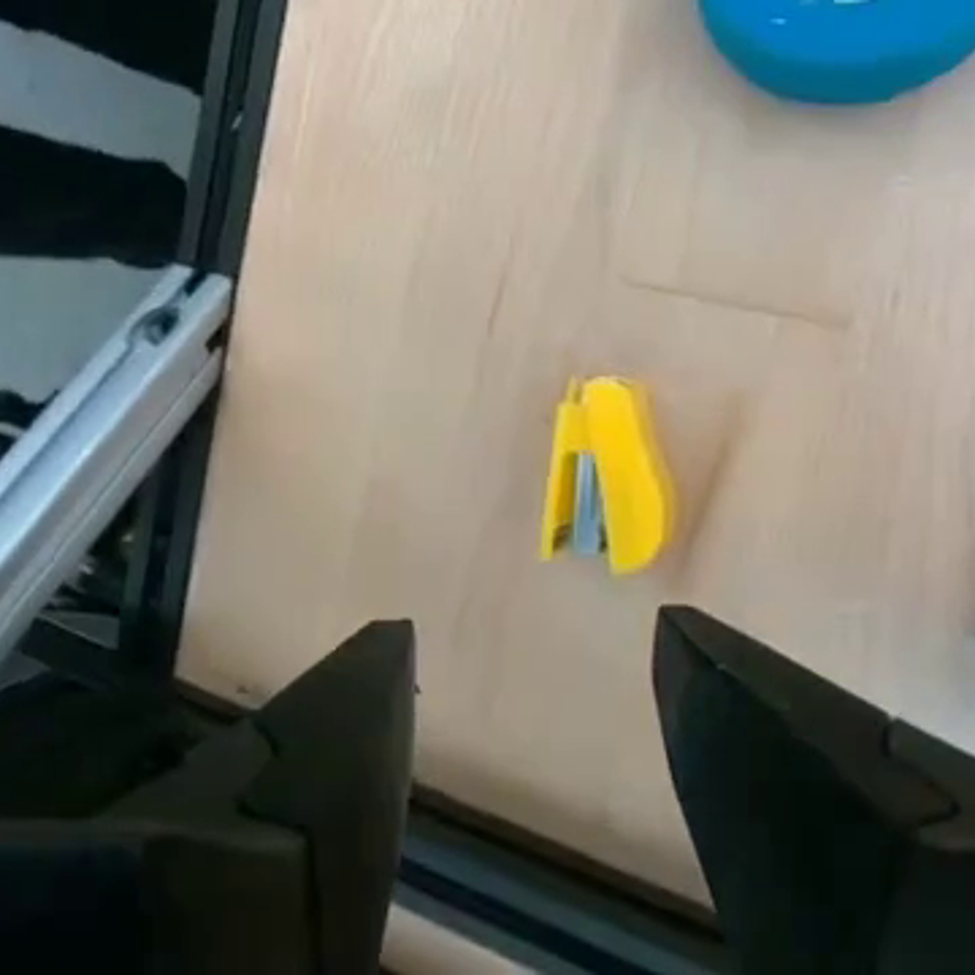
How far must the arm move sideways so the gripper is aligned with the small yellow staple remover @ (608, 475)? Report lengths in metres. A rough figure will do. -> Right: 0.02 metres.
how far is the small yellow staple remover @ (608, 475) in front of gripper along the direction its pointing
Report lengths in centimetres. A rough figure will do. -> About 7 centimetres.
